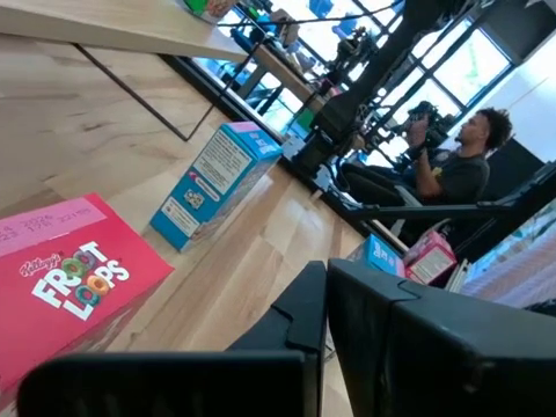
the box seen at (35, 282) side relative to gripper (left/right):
left
